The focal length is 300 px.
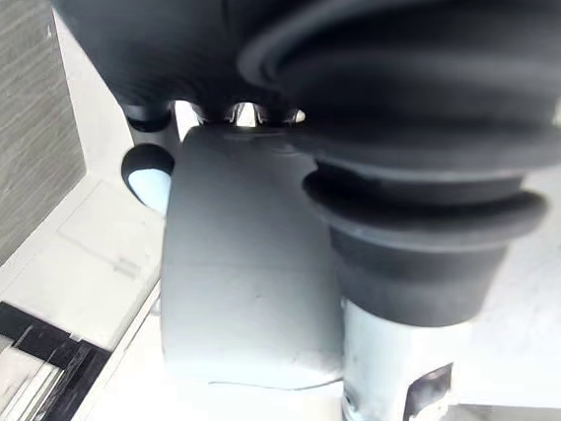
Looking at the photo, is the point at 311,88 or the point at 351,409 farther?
the point at 351,409

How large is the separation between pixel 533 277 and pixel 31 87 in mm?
1511

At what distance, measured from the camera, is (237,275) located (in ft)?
0.256

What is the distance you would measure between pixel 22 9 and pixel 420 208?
1329 mm

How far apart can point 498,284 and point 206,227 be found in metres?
0.082

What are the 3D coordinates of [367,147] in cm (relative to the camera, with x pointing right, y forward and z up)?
(1.5, 5.1, 1.1)

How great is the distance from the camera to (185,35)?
6.1cm

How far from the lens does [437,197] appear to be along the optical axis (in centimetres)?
5.2

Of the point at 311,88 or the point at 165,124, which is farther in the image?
the point at 165,124

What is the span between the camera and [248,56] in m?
0.058

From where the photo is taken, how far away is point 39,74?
112.0 cm

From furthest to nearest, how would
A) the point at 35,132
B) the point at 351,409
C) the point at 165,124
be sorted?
the point at 35,132 → the point at 165,124 → the point at 351,409

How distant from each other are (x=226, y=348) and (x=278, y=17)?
2.98 inches

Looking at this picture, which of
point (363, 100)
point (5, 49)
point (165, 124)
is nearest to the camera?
point (363, 100)

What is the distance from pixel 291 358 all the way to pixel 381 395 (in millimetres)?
23

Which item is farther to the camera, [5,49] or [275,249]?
[5,49]

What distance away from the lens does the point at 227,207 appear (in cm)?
8.2

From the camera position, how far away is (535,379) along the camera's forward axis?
3.17 inches

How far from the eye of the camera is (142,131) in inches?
4.13

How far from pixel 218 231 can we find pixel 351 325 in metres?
0.042

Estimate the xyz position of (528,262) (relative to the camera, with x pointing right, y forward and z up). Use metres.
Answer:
(0.068, 0.082, -0.014)

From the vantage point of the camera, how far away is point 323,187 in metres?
0.064

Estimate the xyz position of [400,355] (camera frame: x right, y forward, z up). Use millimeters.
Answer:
(26, 65, -32)
